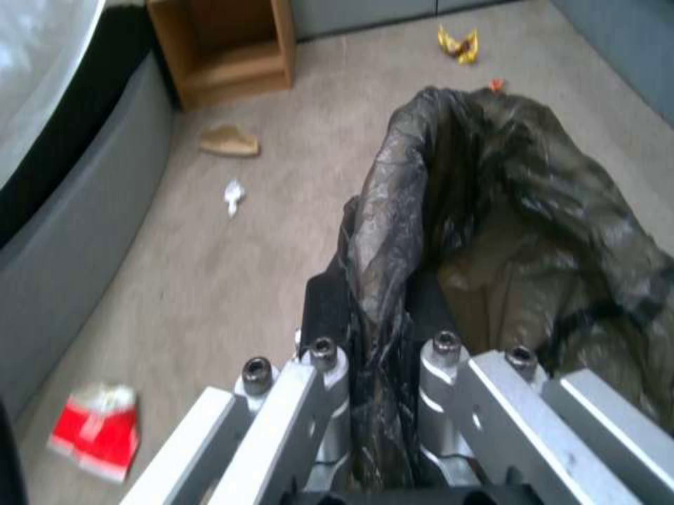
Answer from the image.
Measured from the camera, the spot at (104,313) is 72.1 centimetres away.
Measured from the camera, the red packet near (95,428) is 56.3 centimetres away.
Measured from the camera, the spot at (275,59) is 115.3 centimetres away.
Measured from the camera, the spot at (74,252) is 66.6 centimetres away.
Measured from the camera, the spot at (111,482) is 53.1 centimetres away.
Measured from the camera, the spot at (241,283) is 72.0 centimetres away.
